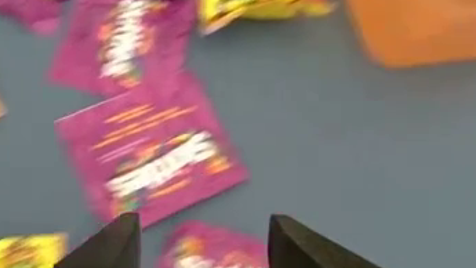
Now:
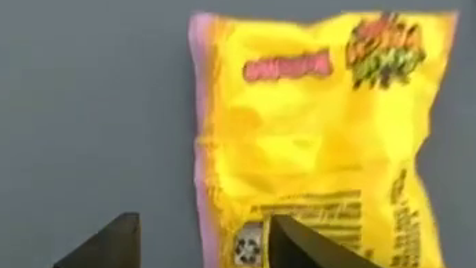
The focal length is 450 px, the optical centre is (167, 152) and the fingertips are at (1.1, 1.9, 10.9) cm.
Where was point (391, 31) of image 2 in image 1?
[21, 250]
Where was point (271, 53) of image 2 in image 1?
out of view
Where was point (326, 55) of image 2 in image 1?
out of view
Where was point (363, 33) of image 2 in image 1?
[6, 253]
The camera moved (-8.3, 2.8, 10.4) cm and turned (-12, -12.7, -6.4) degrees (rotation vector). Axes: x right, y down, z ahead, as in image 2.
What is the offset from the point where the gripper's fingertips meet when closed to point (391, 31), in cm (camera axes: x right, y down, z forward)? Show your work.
In image 1: (21, 250)
Lens distortion: small
With the camera's turn undone = (21, 250) rotated by (12, 12.7, 6.4) degrees = (123, 142)
Shift in x = 123 - 391 = -268 px
Pixels from centre = 123 - 167 = -44 px
Depth = (focal length * move right - pixels from centre * move ahead) / shift = (450 * (-8.3) - (-44) * 10.4) / (-268) = (-3735 - (-457.6)) / (-268) = -3277.4 / (-268) = 12.2 cm
Right of the camera = (x - centre x) * depth / focal length = (391 - 167) * 12.2 / 450 = 6.1 cm
Down from the camera = (y - centre y) * depth / focal length = (31 - 152) * 12.2 / 450 = -3.3 cm
From the fingertips = (right, down, depth) - fingertips = (6.1, -3.3, 12.2) - (1.1, 1.9, 10.9) = (5.0, -5.2, 1.3) cm
Between the fingers? no
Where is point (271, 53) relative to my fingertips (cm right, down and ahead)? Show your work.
In image 1: out of view, so can't triangulate
Depth ≈ 12.4 cm
Right of the camera = (x - centre x) * depth / focal length = (271 - 167) * 12.4 / 450 = 2.9 cm
Down from the camera = (y - centre y) * depth / focal length = (53 - 152) * 12.4 / 450 = -2.7 cm
From the fingertips = (right, down, depth) - fingertips = (2.9, -2.7, 12.4) - (1.1, 1.9, 10.9) = (1.8, -4.6, 1.5) cm
Between the fingers? no
